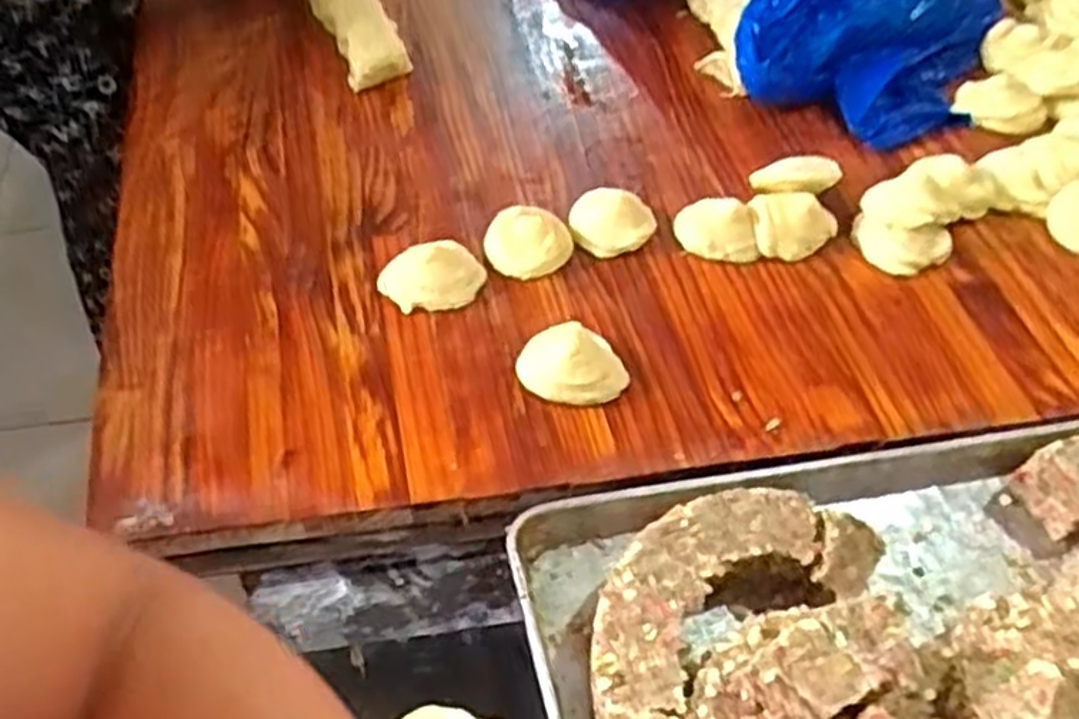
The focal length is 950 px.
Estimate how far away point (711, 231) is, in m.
0.874
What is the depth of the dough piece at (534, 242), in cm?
89.7
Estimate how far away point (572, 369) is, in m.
0.777
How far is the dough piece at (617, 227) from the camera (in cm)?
91.2
